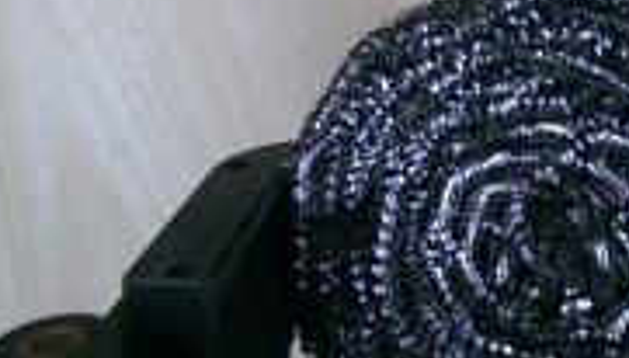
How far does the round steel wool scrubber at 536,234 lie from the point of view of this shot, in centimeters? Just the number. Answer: 6.3
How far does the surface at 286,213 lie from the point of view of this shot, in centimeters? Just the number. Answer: 8.1
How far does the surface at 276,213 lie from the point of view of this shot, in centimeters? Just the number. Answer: 7.9
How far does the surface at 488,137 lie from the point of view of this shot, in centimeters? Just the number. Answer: 6.4
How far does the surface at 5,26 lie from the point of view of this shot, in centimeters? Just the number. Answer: 15.6
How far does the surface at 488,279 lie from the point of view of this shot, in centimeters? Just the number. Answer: 6.4
